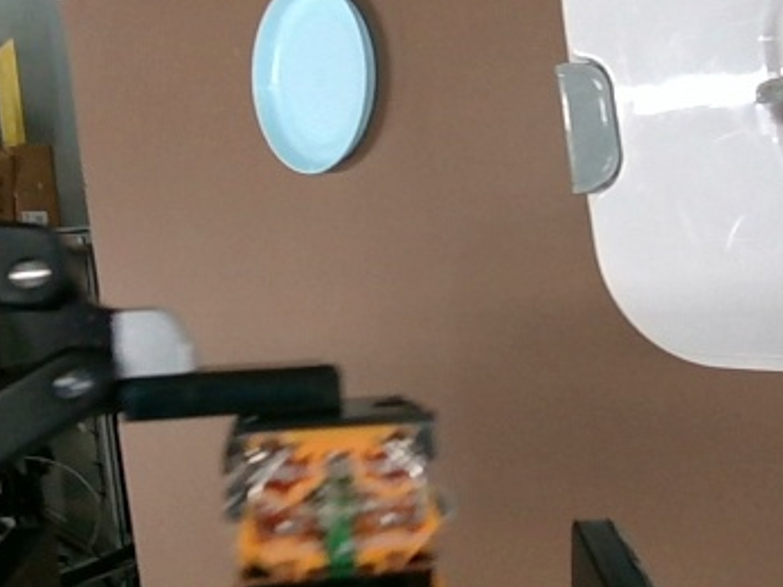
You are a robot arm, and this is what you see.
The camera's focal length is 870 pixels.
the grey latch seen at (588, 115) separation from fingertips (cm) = 31
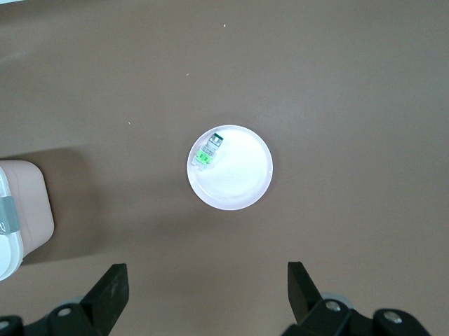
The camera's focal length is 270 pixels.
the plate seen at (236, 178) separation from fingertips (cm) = 44
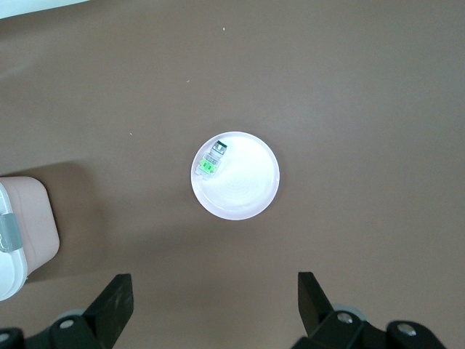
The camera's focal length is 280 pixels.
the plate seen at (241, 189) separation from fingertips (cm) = 44
